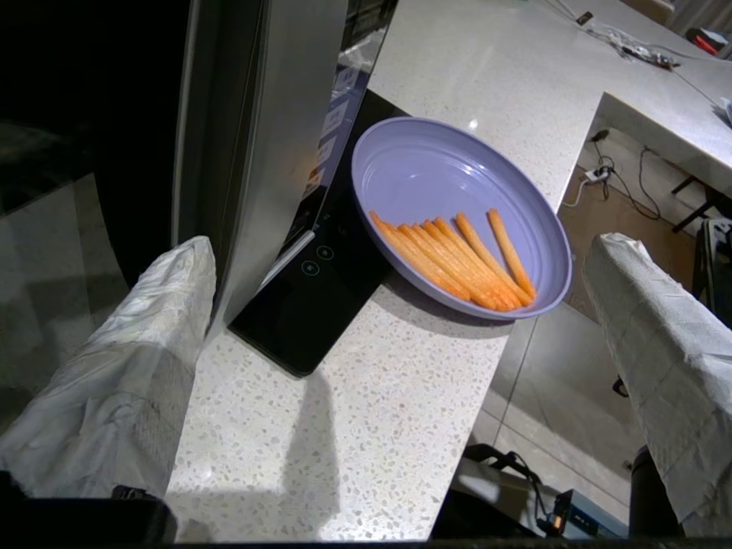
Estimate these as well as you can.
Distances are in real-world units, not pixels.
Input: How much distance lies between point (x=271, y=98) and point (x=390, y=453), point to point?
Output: 212 millimeters
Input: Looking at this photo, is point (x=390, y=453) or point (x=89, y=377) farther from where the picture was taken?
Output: Point (x=390, y=453)
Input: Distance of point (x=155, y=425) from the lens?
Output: 83 millimeters
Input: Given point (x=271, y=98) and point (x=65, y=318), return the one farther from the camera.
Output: Point (x=65, y=318)
